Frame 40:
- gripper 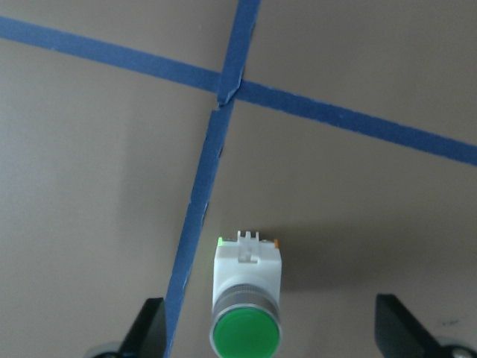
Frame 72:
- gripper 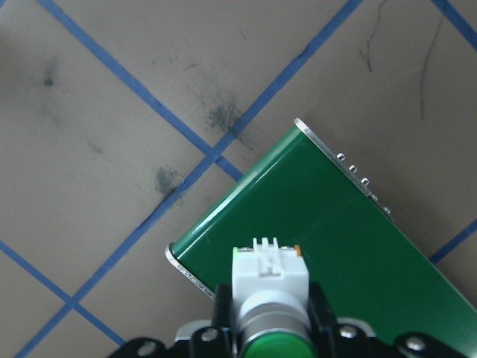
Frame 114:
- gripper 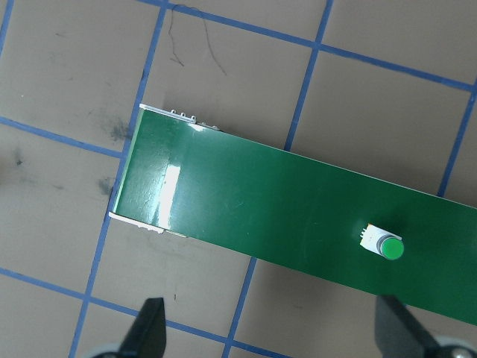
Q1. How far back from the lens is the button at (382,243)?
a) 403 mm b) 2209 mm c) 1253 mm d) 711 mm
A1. a

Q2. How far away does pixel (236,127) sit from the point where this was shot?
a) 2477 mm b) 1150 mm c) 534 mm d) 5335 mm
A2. c

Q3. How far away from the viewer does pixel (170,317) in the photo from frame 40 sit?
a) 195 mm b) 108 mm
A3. a

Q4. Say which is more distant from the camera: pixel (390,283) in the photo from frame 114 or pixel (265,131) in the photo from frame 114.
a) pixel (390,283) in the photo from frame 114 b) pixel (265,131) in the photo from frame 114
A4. b

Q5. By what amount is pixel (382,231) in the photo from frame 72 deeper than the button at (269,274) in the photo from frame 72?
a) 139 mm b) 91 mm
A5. a

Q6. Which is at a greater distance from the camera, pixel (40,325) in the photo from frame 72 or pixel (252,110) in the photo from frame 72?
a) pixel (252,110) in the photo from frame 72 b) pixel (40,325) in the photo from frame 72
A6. b

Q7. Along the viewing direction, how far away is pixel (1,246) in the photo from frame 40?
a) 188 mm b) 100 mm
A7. a

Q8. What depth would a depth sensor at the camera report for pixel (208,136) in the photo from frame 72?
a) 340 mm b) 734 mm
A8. a

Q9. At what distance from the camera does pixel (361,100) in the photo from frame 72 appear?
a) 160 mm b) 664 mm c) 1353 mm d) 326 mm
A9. d

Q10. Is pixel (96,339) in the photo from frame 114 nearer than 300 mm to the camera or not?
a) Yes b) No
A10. b

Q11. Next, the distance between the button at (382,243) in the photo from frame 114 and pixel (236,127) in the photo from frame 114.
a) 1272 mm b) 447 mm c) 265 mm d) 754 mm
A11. c

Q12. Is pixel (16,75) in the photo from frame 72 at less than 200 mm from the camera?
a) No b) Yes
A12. a

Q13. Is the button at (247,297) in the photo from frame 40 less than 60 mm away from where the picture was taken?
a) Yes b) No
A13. b

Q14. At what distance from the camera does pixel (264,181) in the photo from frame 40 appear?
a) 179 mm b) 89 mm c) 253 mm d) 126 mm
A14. a

